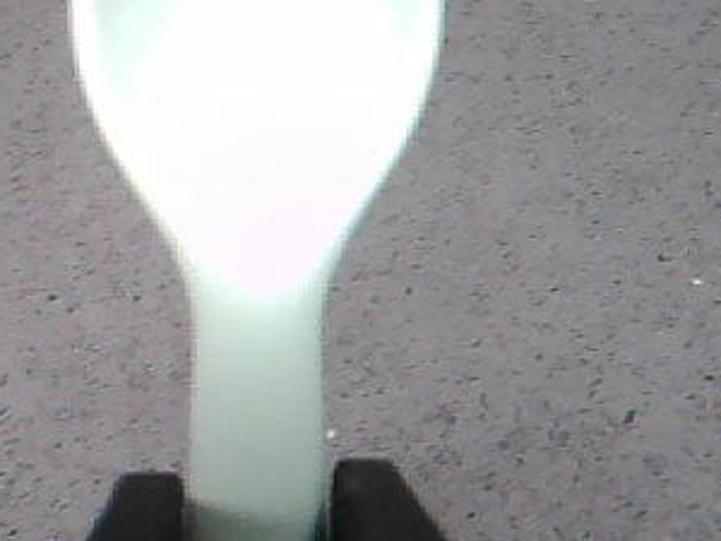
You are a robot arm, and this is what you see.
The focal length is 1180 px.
what is distance between the surface at [388, 450] and the surface at [142, 539]
[inches] Answer in JSON.
Answer: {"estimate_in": 11.1}
What's farther from the viewpoint: the surface at [702, 354] or the surface at [186, 121]? Answer in JSON.
Answer: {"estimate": "surface at [702, 354]"}
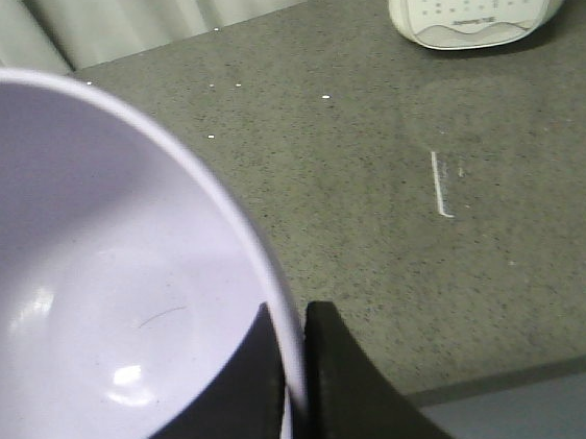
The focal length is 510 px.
what is distance between the surface at [430, 366] and the surface at [514, 338]
[inches] Answer in JSON.
Answer: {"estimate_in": 2.5}
What's farther from the viewpoint: the surface at [30, 175] or the surface at [410, 310]? Answer in JSON.
Answer: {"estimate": "surface at [410, 310]"}
